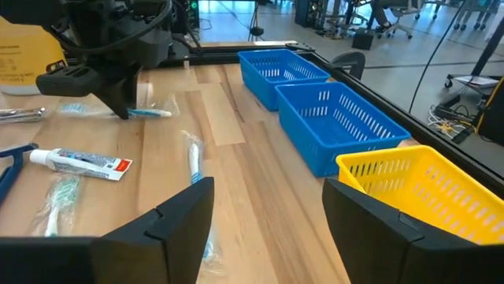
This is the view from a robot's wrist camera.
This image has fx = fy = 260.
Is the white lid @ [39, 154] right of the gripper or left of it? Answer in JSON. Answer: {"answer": "left"}
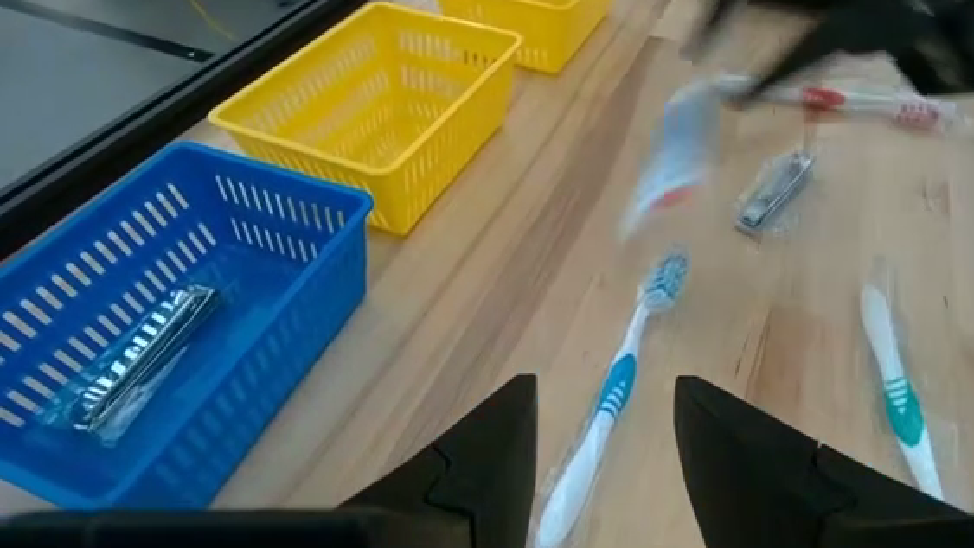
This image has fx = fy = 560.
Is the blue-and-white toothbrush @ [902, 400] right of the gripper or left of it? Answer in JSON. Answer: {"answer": "right"}
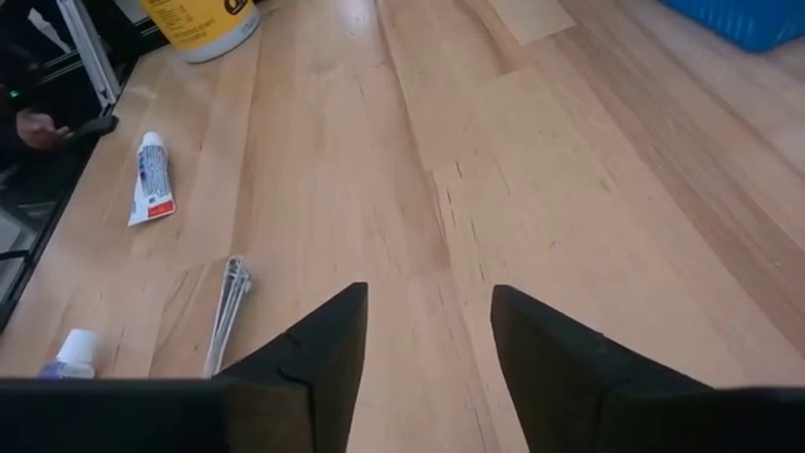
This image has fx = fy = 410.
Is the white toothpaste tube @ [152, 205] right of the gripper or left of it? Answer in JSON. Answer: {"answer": "left"}
